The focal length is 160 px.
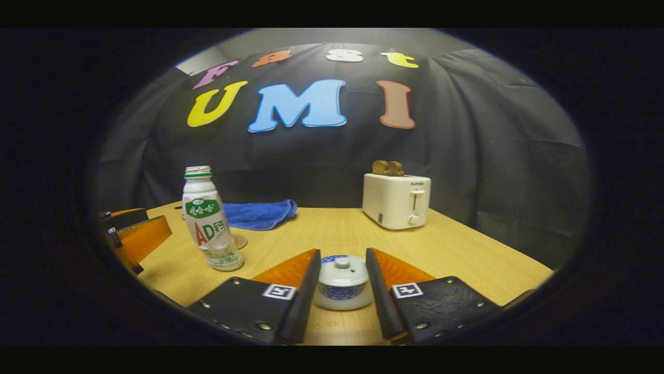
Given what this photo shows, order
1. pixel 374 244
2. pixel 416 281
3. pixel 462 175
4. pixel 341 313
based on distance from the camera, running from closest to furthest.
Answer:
pixel 416 281
pixel 341 313
pixel 374 244
pixel 462 175

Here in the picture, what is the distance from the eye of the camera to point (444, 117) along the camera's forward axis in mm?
445

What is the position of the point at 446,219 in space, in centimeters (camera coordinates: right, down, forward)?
(40.7, 8.1, 44.1)

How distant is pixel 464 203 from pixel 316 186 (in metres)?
0.620

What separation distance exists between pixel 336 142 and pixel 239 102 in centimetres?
48.5

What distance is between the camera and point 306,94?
1.504 ft

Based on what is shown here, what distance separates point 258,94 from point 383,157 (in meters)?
0.596

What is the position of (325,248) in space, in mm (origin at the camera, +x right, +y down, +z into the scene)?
(-14, 113, 306)

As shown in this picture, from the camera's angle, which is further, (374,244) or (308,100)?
(308,100)

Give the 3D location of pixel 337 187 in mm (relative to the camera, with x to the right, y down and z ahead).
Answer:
(20, -49, 581)

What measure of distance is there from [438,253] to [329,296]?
25.5 centimetres

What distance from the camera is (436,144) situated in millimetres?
521

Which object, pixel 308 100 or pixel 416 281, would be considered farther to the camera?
pixel 308 100

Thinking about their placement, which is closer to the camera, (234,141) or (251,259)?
(251,259)

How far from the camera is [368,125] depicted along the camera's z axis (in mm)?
511

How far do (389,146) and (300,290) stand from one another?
594mm

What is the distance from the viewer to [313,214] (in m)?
0.536

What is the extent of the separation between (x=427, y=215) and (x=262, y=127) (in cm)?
71.7

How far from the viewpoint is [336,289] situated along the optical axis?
0.379 ft

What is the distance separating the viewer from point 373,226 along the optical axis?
0.421 metres

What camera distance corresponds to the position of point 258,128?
1.584 ft

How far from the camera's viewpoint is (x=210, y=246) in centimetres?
15.7

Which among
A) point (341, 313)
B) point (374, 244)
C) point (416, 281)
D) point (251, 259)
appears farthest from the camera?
point (374, 244)
